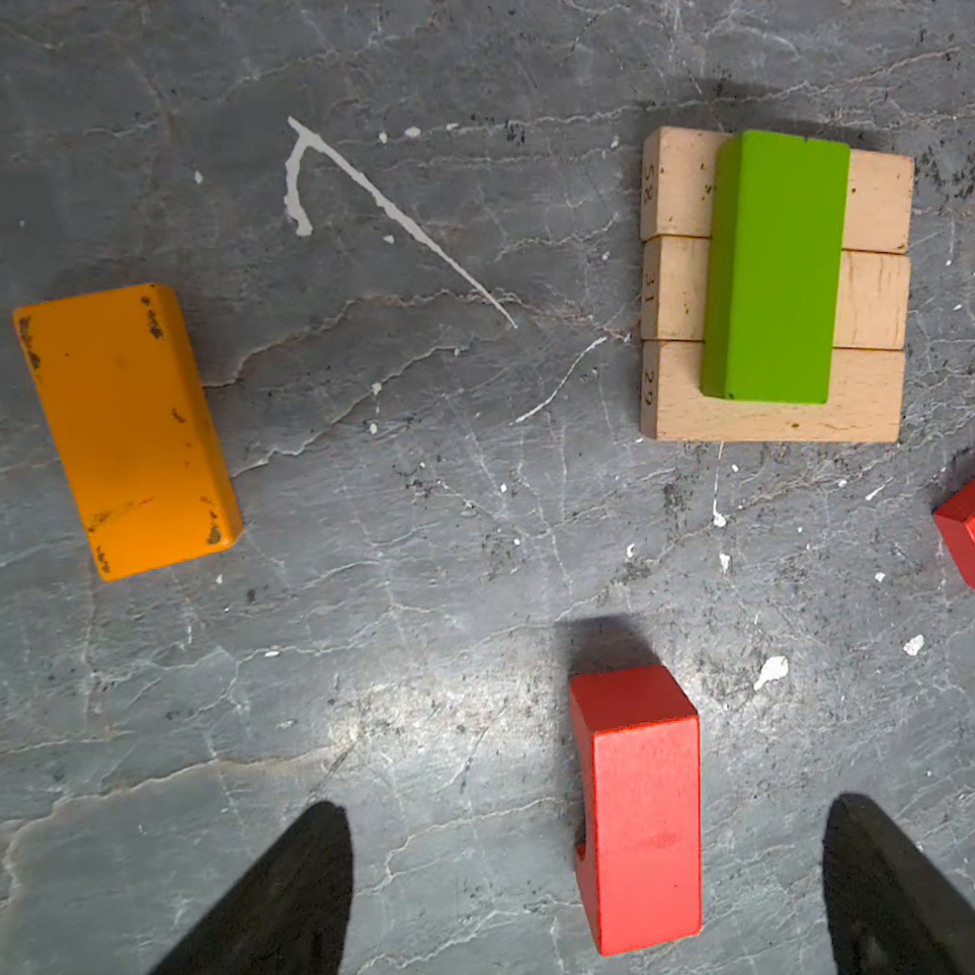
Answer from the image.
Operator: If a gradient fades the image to black at its bottom edge, which of the orange-red block at (635, 720) or the orange block at (108, 348) would be dimmed more?
Robot: the orange-red block
Operator: If I want to set a napkin beside the tan block at (871, 298) on the side facing the orange block at (108, 348), which side of the tan block at (871, 298) is that in the image, left or right?
Robot: left
Operator: With x growing to the right, is centre_x minus the orange-red block at (635, 720)'s x less than zero?
Robot: yes
Operator: If the orange block at (108, 348) is pushed straight away from the orange-red block at (635, 720), which way does the orange block at (108, 348) slide in the image, left or right?
Robot: left
Operator: Suppose the picture were reflected as in a mirror. Where would the gripper sit relative to the tan block at (871, 298), left or right?
Robot: right
